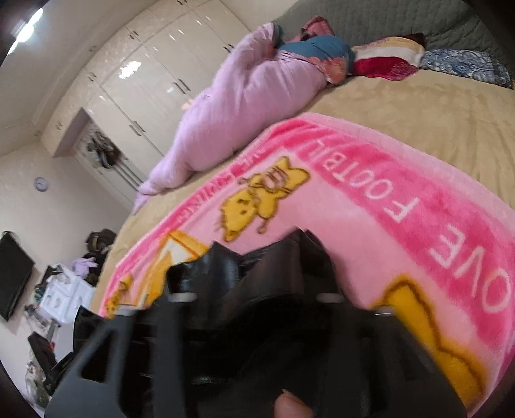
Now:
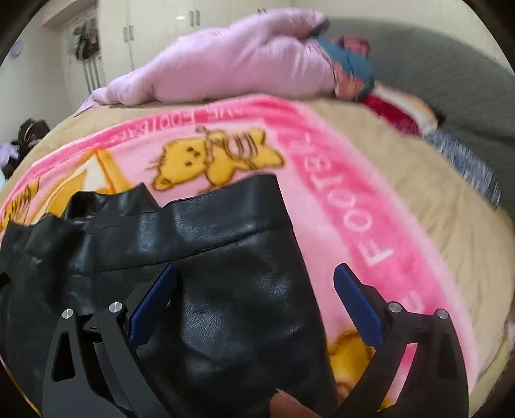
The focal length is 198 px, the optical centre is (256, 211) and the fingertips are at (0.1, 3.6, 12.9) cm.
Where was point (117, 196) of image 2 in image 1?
[201, 259]
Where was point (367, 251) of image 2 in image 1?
[393, 211]
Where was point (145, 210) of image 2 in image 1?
[226, 259]
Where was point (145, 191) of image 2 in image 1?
[220, 246]
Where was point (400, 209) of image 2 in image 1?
[416, 156]
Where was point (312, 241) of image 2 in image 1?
[346, 226]
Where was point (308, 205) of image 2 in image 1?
[337, 199]
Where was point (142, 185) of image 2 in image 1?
[215, 243]
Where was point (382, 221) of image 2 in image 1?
[401, 177]
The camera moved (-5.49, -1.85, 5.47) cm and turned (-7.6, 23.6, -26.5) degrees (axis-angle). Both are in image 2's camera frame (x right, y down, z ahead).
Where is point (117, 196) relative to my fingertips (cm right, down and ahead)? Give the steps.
Same point in image 1: (201, 259)
Lens distortion: too large to triangulate
Estimated depth ≈ 21.2 cm
Right of the camera ≈ -18.2 cm
Down from the camera ≈ -1.9 cm
Offset = (right, down, depth) - fingertips = (-18.2, -1.9, 21.2) - (0.1, 3.6, 12.9) = (-18.3, -5.5, 8.3) cm
If I closed now, would that point be between the fingertips? no
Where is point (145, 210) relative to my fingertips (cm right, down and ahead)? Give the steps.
Same point in image 1: (226, 259)
Lens distortion: too large to triangulate
Estimated depth ≈ 19.2 cm
Right of the camera ≈ -12.1 cm
Down from the camera ≈ -0.1 cm
Offset = (right, down, depth) - fingertips = (-12.1, -0.1, 19.2) - (0.1, 3.6, 12.9) = (-12.2, -3.7, 6.3) cm
If I closed now, would that point be between the fingertips? no
